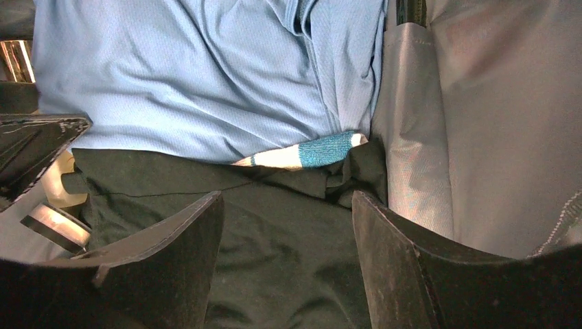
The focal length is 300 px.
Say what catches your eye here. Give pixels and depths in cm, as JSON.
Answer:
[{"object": "black garment", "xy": [275, 247], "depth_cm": 27.0}, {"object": "white-and-teal sock", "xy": [309, 153], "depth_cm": 23.8}]

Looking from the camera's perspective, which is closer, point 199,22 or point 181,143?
point 199,22

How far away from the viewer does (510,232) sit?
0.172 meters

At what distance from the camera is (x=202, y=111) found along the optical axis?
243 millimetres

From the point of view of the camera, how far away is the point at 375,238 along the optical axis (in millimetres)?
106

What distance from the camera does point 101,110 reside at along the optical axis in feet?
0.795

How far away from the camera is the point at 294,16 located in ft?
0.702

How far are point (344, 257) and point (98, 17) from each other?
27.4 centimetres

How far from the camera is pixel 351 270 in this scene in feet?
0.843

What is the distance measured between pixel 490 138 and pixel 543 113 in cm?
2.8

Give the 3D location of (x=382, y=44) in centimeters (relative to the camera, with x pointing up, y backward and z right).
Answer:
(7.7, -19.2, 6.2)

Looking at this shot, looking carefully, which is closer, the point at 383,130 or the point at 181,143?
the point at 383,130

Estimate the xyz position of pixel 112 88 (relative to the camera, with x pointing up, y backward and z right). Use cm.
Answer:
(6.0, -23.8, -14.3)

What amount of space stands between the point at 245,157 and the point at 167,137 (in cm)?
6.8

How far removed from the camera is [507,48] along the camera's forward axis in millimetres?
181

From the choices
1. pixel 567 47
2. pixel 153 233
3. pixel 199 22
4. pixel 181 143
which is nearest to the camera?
pixel 153 233

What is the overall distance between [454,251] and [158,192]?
0.843 feet

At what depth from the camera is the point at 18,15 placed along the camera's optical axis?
26.1 cm
